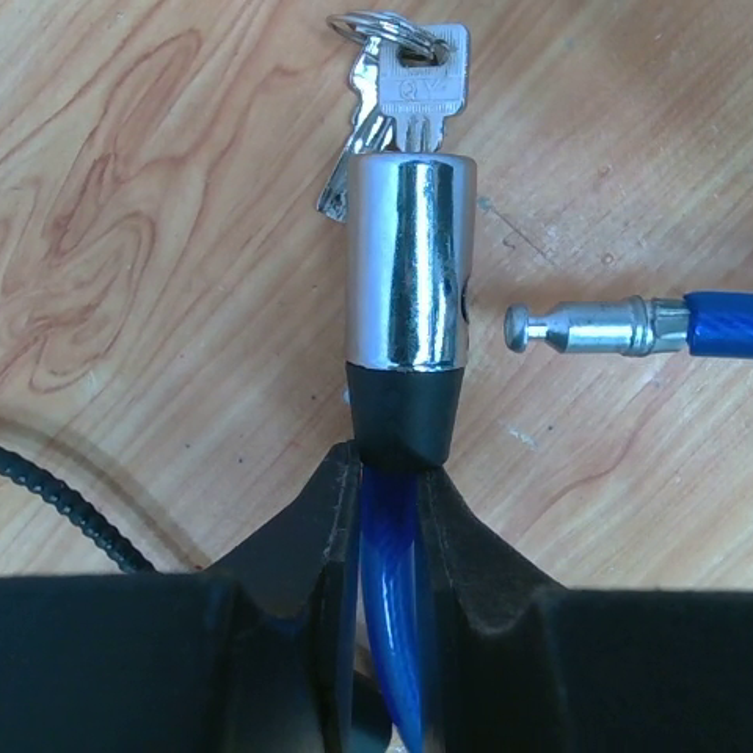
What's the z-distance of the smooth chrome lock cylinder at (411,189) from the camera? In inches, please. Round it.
About 5 in.

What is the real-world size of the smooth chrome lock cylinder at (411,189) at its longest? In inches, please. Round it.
About 2 in.

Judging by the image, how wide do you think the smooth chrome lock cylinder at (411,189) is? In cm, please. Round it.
About 2 cm.

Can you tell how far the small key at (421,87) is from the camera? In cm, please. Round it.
About 13 cm.

